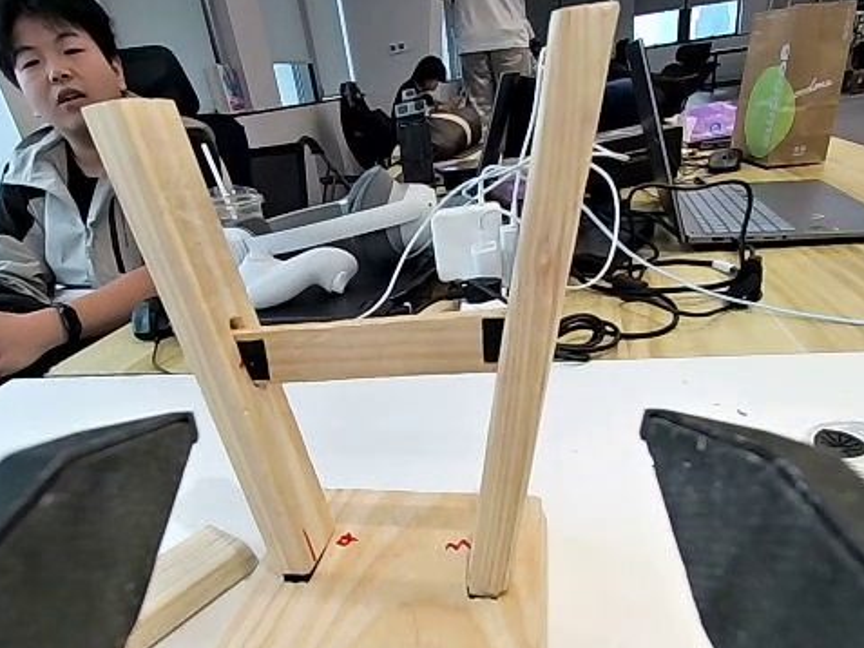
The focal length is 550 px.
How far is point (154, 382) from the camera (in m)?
0.546
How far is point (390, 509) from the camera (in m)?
0.295
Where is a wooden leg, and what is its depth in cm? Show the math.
Position in the image: (138, 133)
Edge pixels: (125, 100), (313, 569)
Size in pixels = √((313 − 125)² + (569 − 100)²) = 505 px
True size ≈ 20.8 cm
Distance = focal length × true size / size in pixels = 550 × 20.8 / 505 = 22.7 cm
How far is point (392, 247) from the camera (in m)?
0.696
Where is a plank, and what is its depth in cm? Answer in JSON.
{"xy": [582, 31], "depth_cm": 15.7}
